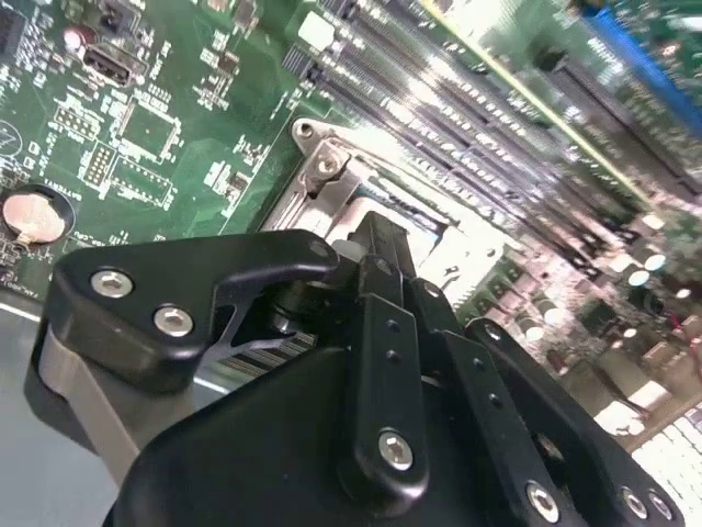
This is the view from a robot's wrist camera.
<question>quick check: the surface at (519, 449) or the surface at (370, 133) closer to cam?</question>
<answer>The surface at (519, 449)</answer>
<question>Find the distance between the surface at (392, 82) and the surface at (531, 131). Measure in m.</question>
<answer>0.057 m</answer>
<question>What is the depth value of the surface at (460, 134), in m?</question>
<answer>0.161 m</answer>
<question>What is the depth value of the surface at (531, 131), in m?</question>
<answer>0.164 m</answer>
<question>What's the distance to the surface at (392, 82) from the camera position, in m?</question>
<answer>0.150 m</answer>
